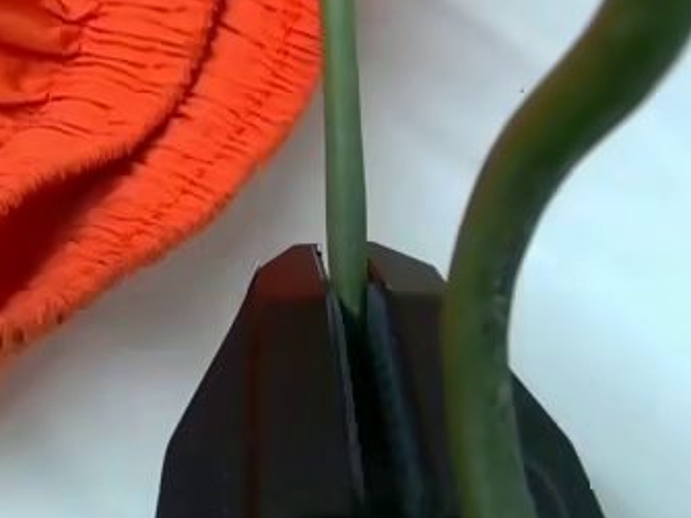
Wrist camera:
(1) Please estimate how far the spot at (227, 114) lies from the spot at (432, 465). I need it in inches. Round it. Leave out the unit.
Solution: 2
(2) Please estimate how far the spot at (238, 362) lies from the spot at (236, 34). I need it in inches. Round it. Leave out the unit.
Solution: 2
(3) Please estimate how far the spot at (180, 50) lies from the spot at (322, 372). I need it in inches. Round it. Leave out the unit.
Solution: 2
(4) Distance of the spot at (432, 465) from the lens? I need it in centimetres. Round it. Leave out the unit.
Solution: 6
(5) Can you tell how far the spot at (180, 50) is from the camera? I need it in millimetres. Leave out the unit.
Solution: 104
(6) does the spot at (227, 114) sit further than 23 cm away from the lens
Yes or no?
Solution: No.
